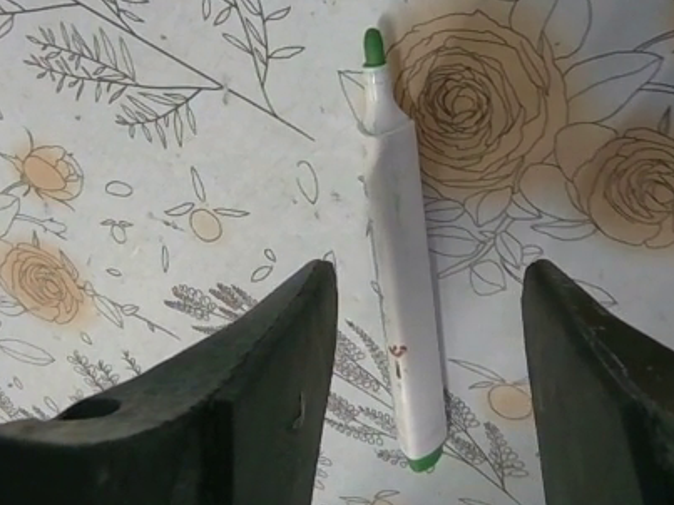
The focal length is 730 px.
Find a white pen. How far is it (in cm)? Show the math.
Position in the image: (392, 156)
Opposite edges: (373, 252), (426, 246)
Size in pixels = √((426 − 373)² + (252 − 246)²) = 53 px
True size ≈ 1.2 cm
Depth = focal length × true size / size in pixels = 730 × 1.2 / 53 = 16.5 cm
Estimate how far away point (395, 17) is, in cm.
14.9
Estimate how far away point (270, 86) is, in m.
0.163
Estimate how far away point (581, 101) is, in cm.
14.6
